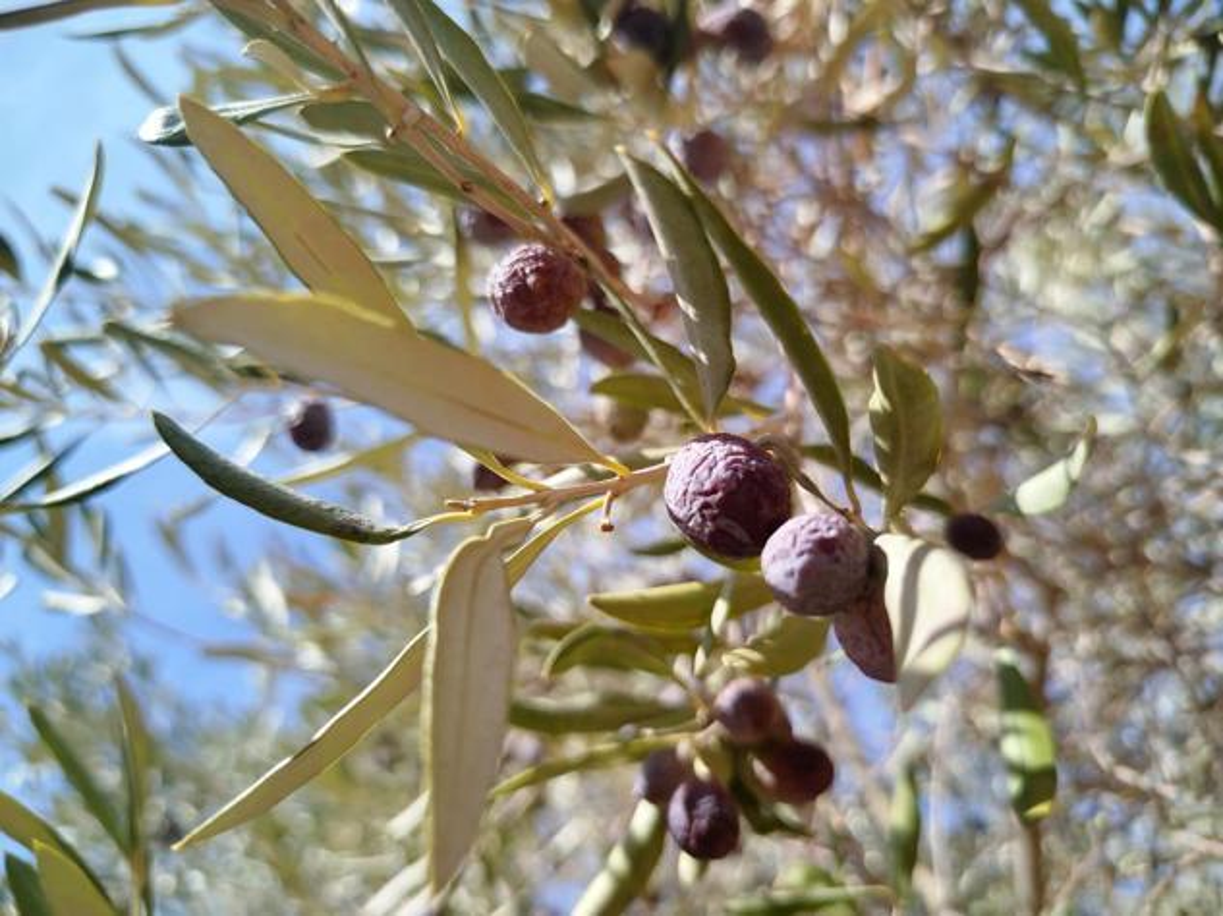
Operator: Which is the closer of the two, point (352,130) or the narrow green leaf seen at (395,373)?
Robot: narrow green leaf seen at (395,373)
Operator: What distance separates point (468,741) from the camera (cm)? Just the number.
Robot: 22.5
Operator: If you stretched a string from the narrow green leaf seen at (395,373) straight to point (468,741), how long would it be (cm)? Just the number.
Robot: 4.2
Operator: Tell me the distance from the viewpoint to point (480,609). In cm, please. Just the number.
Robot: 24.0
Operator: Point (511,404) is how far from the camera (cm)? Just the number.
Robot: 24.9
